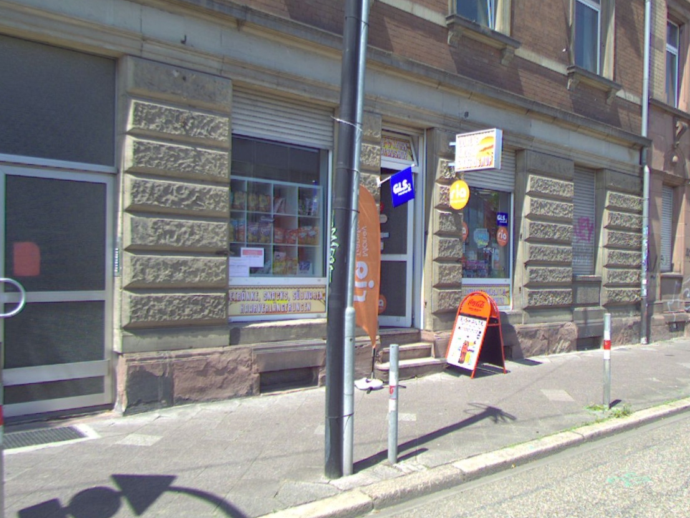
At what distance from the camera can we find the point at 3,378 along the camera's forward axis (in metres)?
5.48

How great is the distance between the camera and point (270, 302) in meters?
7.33

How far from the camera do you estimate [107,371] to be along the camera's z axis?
604cm

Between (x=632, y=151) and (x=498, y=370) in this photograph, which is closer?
(x=498, y=370)

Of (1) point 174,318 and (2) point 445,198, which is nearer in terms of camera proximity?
(1) point 174,318

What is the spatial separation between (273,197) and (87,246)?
2.52m

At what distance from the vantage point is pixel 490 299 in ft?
27.5

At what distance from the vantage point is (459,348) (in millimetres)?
8557

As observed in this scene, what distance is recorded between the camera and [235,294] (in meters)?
7.06

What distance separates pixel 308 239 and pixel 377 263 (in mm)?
1142

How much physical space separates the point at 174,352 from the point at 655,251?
10.7 m

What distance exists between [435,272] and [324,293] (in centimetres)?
176

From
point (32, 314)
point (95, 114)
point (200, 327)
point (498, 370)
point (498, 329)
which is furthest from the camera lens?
point (498, 329)

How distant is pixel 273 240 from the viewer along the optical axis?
292 inches

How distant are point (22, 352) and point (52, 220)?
1.17 m

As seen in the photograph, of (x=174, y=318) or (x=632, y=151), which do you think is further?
(x=632, y=151)

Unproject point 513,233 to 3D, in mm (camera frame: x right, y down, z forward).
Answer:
(2813, -410, 10212)

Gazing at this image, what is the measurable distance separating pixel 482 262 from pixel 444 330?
160cm

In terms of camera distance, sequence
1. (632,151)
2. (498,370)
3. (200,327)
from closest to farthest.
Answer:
(200,327)
(498,370)
(632,151)

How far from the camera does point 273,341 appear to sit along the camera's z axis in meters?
6.99

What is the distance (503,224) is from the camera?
33.0 feet

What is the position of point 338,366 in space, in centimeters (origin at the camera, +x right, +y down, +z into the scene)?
(-8, 125, 748)

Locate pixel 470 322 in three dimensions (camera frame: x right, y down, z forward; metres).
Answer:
(1.76, 0.85, 8.54)
